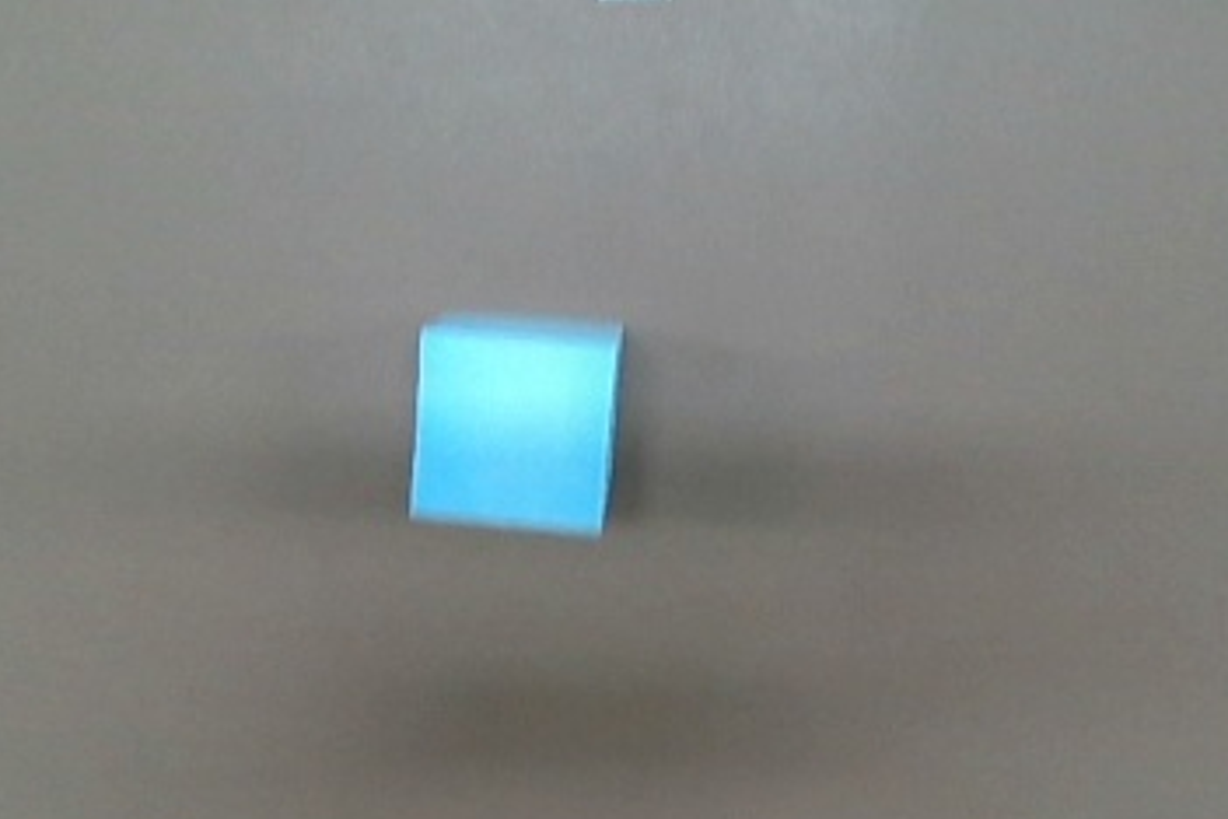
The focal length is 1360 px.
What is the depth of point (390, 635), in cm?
49.9
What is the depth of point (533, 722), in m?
0.506
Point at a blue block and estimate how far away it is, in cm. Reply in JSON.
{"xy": [512, 390], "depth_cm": 42.8}
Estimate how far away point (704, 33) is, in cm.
44.1
